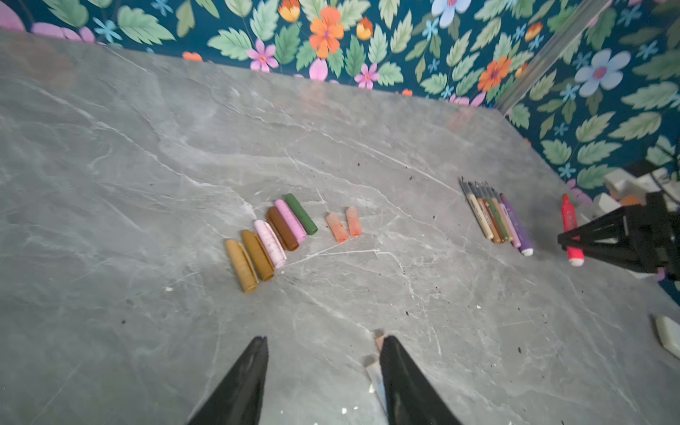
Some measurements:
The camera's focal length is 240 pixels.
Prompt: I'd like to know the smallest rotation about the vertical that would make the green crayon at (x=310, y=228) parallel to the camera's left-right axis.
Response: 50°

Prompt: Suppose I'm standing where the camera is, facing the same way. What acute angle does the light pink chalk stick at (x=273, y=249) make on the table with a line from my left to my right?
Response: 55°

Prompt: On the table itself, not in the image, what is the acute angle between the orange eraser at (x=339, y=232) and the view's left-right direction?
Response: 61°

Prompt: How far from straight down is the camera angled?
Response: 41°

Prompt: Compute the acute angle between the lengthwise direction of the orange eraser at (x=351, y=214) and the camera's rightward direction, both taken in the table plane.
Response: 77°

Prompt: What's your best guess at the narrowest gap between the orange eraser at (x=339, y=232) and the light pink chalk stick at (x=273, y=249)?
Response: 0.070 metres

